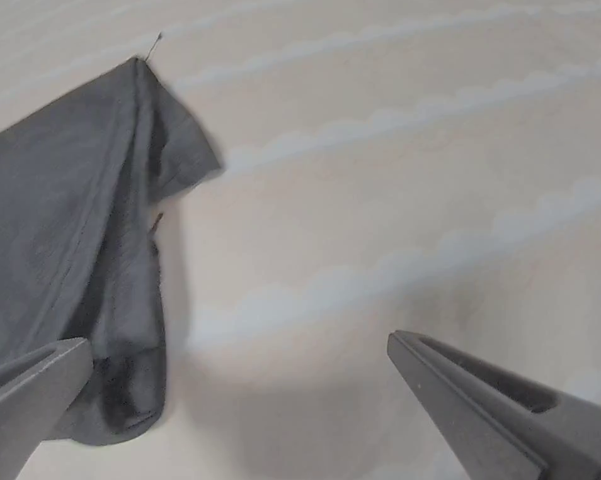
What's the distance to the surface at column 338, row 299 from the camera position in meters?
Around 0.133 m

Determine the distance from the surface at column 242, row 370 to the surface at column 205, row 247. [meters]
Around 0.055 m

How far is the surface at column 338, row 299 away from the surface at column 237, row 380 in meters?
Around 0.050 m

